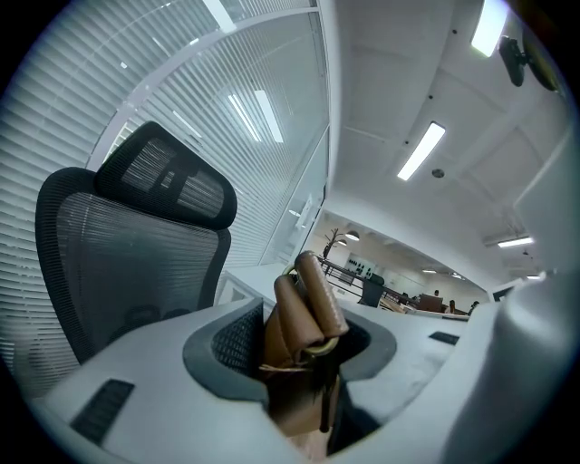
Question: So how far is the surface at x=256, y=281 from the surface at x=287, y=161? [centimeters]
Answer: 79.8 centimeters.

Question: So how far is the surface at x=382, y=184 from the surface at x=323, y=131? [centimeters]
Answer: 261.6 centimeters.

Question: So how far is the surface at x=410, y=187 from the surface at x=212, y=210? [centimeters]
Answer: 383.1 centimeters.

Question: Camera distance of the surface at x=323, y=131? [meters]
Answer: 1.200 meters.

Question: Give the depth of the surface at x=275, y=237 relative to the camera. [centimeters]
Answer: 123.7 centimeters.

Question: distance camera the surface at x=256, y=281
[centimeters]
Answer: 77.5 centimeters.

